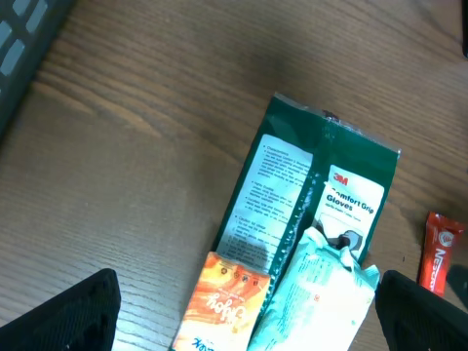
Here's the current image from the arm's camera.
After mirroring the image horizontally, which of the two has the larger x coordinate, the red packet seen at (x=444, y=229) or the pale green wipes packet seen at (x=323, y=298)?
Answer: the pale green wipes packet
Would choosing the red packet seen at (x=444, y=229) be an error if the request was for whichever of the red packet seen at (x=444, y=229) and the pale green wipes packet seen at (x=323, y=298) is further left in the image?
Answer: yes
